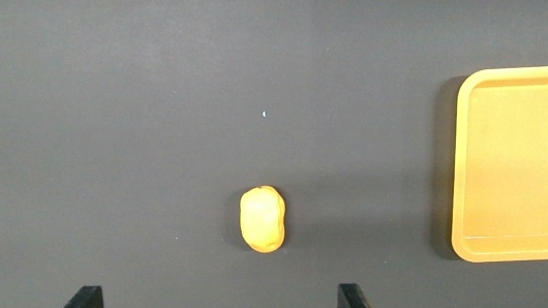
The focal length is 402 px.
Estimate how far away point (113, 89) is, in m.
0.552
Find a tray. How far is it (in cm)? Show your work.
Location: (518, 165)
Edges: (512, 68), (512, 260)
Size in the image = 260 - 68 = 192 px
Actual size ≈ 26.3 cm
Distance = focal length * actual size / size in the image = 402 * 26.3 / 192 = 55.1 cm
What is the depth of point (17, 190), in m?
0.585
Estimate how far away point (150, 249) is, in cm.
59.8
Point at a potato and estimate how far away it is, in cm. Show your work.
Location: (263, 218)
Edges: (262, 185), (262, 252)
Size in the image = 252 - 185 = 67 px
Actual size ≈ 9.6 cm
Distance = focal length * actual size / size in the image = 402 * 9.6 / 67 = 57.6 cm
